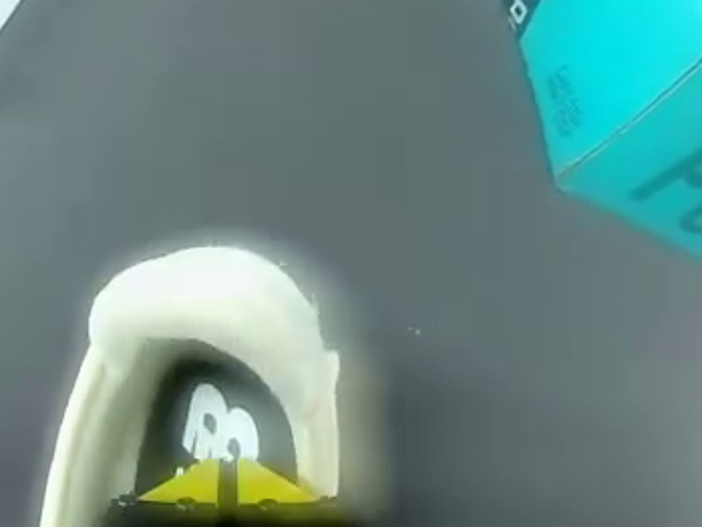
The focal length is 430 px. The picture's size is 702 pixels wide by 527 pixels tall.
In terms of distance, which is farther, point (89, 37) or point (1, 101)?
point (89, 37)

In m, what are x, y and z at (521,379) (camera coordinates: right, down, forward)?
(0.094, 0.057, 0.208)

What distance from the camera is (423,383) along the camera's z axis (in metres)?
0.193

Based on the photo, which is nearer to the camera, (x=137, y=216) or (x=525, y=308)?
(x=137, y=216)

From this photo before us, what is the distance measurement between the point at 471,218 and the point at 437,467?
0.127 meters

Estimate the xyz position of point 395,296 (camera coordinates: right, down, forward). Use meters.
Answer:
(0.021, 0.015, 0.200)

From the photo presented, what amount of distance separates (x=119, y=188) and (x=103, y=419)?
0.126 meters

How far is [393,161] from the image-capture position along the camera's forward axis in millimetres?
220

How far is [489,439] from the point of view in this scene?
0.642 ft

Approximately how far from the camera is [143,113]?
19.5cm

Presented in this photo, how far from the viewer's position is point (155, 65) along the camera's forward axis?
0.672 feet

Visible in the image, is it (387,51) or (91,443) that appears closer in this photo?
(91,443)

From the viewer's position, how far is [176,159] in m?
0.192

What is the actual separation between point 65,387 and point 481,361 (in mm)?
199

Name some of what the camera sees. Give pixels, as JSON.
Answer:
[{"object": "printed insole", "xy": [208, 417]}]

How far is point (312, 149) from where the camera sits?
21.0 centimetres

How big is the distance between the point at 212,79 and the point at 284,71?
0.041m

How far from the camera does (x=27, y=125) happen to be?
17.7 centimetres
